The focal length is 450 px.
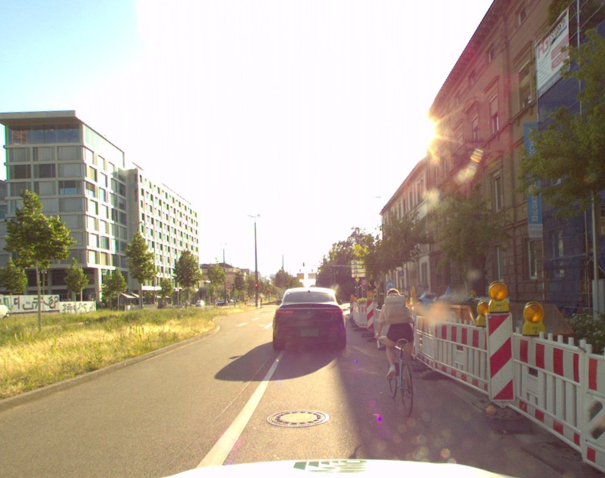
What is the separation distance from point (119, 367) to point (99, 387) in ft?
6.60

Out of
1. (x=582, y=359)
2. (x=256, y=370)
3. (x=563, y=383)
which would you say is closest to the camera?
(x=582, y=359)

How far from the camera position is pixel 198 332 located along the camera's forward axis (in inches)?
655

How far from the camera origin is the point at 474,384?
243 inches

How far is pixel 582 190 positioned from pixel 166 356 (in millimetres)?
10057

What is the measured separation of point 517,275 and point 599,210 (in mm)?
11170

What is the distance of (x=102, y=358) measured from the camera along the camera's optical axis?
32.7 ft

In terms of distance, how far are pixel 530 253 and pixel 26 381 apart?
19564 millimetres

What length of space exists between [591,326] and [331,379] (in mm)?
5083

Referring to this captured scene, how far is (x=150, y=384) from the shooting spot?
25.1ft

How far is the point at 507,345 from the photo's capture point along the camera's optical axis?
16.7 feet

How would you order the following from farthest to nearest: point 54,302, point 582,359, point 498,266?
point 54,302
point 498,266
point 582,359

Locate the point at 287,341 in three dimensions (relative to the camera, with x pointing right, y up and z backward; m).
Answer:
(-0.39, -2.77, -11.95)

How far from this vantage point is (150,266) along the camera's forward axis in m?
27.9

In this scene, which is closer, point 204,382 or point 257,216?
point 204,382

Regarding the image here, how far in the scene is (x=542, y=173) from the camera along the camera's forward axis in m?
9.60

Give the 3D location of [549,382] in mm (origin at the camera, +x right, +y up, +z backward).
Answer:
(2477, -1418, -4224)

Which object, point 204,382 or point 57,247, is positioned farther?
point 57,247

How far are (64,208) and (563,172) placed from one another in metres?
88.3

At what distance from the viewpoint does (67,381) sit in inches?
301

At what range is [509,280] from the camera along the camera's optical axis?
69.7 feet

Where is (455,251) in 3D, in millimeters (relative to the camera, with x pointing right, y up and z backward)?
(5944, -496, -17055)

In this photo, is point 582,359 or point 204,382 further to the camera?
point 204,382
